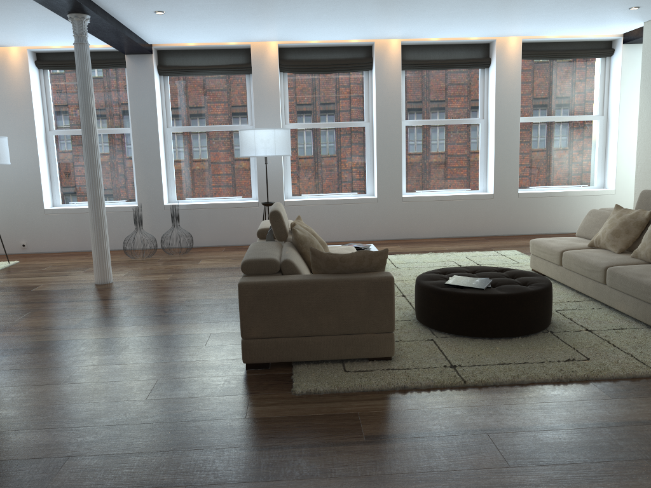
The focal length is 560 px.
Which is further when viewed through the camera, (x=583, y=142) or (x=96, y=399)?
(x=583, y=142)

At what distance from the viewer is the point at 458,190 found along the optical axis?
29.9ft

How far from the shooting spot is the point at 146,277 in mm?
6602

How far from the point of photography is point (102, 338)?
440cm

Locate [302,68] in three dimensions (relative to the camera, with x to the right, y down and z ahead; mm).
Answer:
(-346, -2684, 8641)

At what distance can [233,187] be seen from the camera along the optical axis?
8962mm

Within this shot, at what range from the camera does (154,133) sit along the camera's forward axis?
844cm

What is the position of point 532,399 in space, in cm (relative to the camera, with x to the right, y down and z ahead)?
(114, 86, 311)

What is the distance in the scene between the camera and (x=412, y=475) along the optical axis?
242 cm

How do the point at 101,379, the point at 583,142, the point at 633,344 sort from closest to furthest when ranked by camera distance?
1. the point at 101,379
2. the point at 633,344
3. the point at 583,142

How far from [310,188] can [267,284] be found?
5.59 meters

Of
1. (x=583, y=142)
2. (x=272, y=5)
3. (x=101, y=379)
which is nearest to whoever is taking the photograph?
(x=101, y=379)

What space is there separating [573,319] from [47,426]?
3.75m

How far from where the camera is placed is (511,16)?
705cm

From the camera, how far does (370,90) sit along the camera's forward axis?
29.0 feet

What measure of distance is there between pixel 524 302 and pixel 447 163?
5.37m

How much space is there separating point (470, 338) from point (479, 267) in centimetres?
100

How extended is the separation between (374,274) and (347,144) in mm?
5581

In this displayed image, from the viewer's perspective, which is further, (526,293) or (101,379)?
(526,293)

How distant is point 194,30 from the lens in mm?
7258

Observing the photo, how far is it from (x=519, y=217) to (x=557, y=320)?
4770mm

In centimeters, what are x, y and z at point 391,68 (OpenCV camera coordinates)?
(100, -264, 848)

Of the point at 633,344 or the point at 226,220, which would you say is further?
the point at 226,220
